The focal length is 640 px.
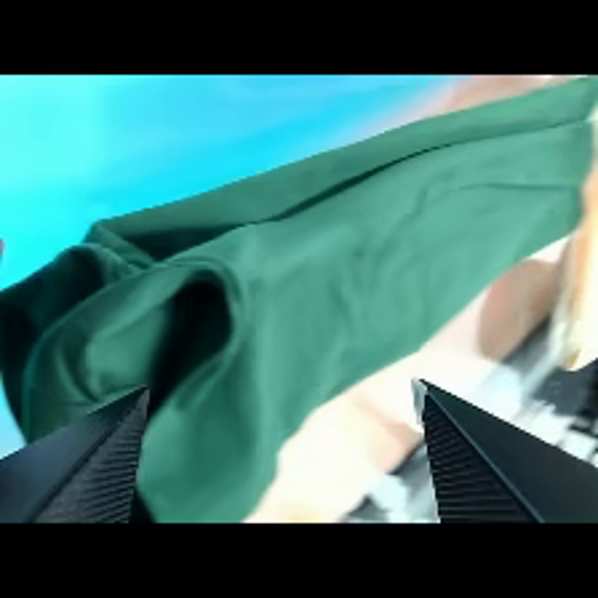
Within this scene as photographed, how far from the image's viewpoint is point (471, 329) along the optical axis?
677mm

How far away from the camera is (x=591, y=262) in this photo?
2.896ft

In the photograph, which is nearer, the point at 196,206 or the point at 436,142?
the point at 196,206

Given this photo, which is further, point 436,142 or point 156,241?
point 436,142

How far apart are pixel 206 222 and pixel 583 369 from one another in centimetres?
100.0

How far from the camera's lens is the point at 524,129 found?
58.7 centimetres

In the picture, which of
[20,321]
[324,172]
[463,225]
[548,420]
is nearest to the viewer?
[20,321]

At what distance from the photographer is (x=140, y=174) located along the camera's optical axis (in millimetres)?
291

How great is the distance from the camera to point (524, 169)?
612 millimetres

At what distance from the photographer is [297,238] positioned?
1.258 feet

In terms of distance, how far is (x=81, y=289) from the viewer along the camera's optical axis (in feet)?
0.943

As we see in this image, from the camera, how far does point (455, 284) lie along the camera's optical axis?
23.55 inches

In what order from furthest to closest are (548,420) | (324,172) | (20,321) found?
(548,420) → (324,172) → (20,321)

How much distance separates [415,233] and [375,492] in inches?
10.29

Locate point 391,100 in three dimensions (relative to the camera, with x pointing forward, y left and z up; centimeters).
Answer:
(42.7, -7.5, 13.9)

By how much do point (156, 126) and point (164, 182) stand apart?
2.6cm

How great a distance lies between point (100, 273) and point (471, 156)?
34.6 centimetres

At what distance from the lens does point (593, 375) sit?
1216mm

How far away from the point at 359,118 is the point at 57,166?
0.212 m

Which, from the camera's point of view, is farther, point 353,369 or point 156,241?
point 353,369

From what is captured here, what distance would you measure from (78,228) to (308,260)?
0.159 m

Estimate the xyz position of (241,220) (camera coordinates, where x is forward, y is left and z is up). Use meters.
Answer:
(0.351, 0.020, 0.049)

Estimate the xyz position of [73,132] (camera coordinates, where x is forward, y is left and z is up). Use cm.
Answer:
(26.0, 8.3, 7.2)
